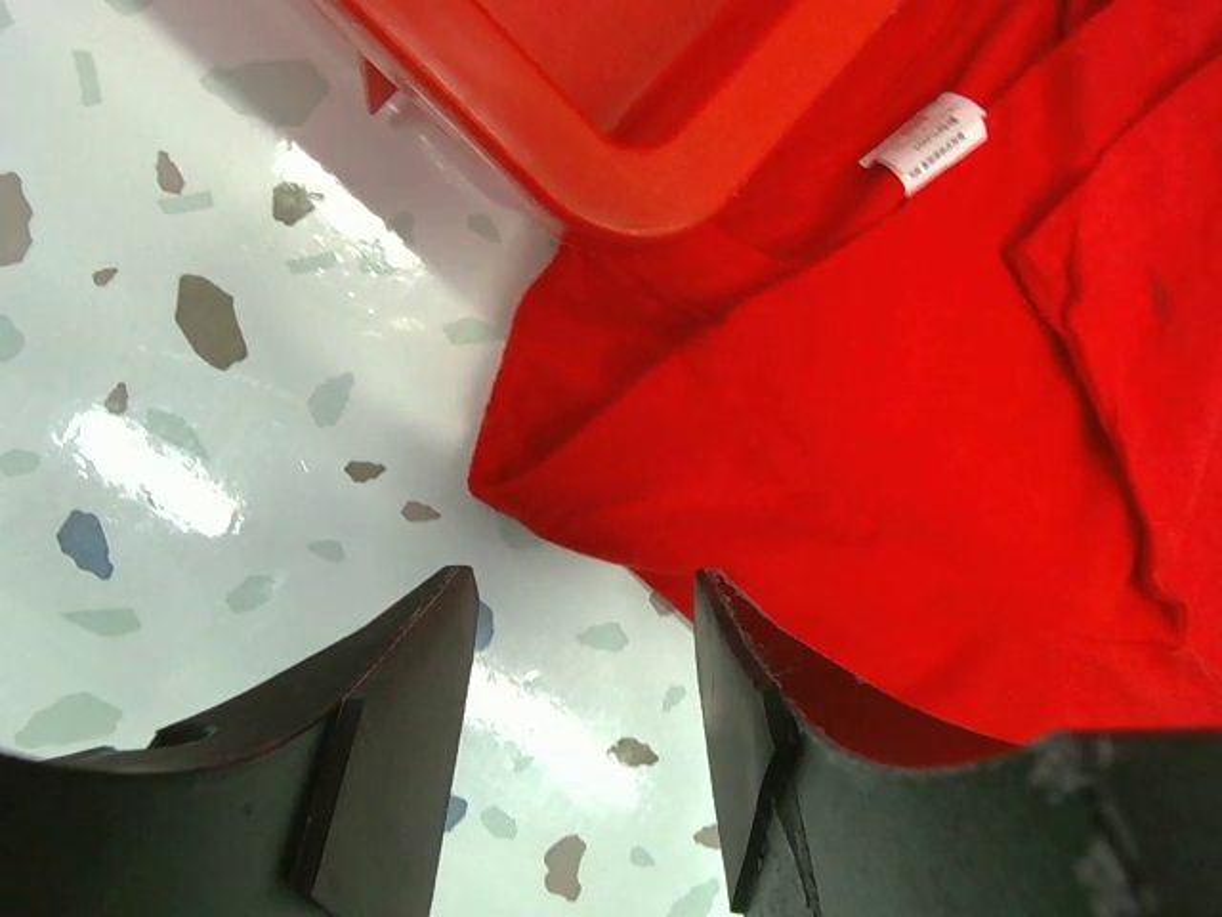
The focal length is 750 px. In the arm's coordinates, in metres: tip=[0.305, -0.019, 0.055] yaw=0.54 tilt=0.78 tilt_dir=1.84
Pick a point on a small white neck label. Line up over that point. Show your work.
Small white neck label: at (944, 132)
Where the gripper would land: (548, 549)
Error right in the image ≈ 0.099 m
Error up in the image ≈ 0.105 m
Image right, in the arm's axes = (cos(yaw), sin(yaw)) = (cos(0.54), sin(0.54)) = (0.858, 0.514)
Image up, in the arm's axes = (-sin(yaw), cos(yaw)) = (-0.514, 0.858)
Move = error right × image right + error up × image up = 0.099 × (0.858, 0.514) + 0.105 × (-0.514, 0.858) = (0.031, 0.141) m
Goal = tip + move = (0.305, -0.019) + (0.031, 0.141) = (0.336, 0.122) m
Length of the move = √(0.031² + 0.141²) = 0.144 m
Already lined up (within 0.02 m)? 0.144 ≥ 0.02, so no
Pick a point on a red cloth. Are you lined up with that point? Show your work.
Red cloth: at (927, 415)
Where the gripper would land: (548, 549)
Error right in the image ≈ 0.108 m
Error up in the image ≈ 0.033 m
Image right, in the arm's axes = (cos(yaw), sin(yaw)) = (cos(0.54), sin(0.54)) = (0.858, 0.514)
Image up, in the arm's axes = (-sin(yaw), cos(yaw)) = (-0.514, 0.858)
Move = error right × image right + error up × image up = 0.108 × (0.858, 0.514) + 0.033 × (-0.514, 0.858) = (0.076, 0.084) m
Goal = tip + move = (0.305, -0.019) + (0.076, 0.084) = (0.381, 0.065) m
Length of the move = √(0.076² + 0.084²) = 0.113 m
Lined up (within 0.02 m)? 0.113 ≥ 0.02, so no
